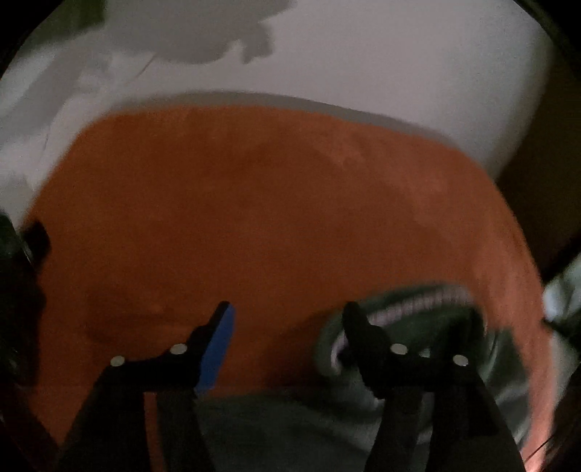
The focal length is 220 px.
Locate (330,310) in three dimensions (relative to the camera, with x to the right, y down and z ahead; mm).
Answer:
(49, 77, 251)

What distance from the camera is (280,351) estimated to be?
21.5 centimetres

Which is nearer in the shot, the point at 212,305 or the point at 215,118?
the point at 212,305

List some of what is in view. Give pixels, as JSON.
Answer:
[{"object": "green garment", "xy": [410, 326]}]

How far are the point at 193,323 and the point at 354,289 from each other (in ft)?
0.649

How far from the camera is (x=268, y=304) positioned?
24.9 cm

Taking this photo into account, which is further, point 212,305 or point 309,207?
point 309,207

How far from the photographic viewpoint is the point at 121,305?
0.731ft

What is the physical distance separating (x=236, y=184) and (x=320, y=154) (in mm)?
178

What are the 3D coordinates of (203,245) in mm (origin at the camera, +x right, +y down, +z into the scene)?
(-114, 0, 286)

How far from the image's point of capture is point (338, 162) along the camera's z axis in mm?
404

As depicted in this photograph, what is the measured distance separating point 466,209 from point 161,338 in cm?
64.9

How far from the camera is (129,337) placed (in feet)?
0.660

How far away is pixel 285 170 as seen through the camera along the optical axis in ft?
1.236

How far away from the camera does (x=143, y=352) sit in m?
0.195

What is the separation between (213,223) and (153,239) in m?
0.096

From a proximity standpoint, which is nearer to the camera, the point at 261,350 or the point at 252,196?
the point at 261,350

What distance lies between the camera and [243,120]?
0.442 m
